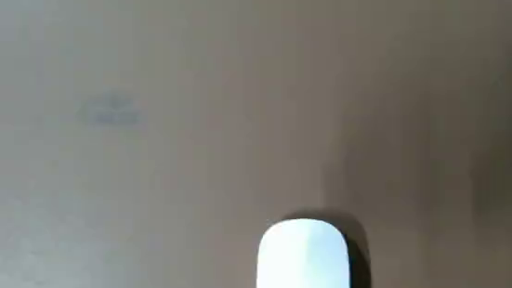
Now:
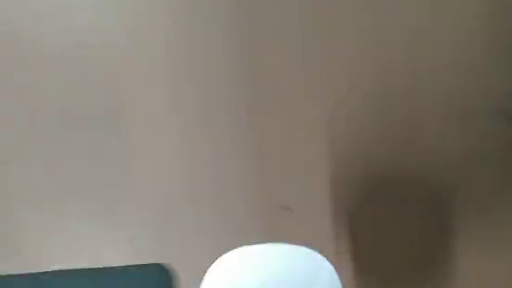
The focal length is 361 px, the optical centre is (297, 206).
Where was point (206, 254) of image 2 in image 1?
out of view
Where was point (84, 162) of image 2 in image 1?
out of view
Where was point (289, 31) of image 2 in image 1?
out of view
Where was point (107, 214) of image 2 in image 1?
out of view
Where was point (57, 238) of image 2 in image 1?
out of view
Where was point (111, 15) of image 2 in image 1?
out of view
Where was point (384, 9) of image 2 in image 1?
out of view
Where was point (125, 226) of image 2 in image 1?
out of view
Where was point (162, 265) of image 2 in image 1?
out of view
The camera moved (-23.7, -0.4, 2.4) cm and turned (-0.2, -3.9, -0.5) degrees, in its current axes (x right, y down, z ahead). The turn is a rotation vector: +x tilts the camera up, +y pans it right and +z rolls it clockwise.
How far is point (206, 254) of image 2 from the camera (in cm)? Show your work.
In image 1: out of view, so can't triangulate
Depth by eye ~ 23.5 cm
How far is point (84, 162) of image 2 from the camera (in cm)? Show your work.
In image 1: out of view, so can't triangulate
Depth by eye ~ 23.3 cm
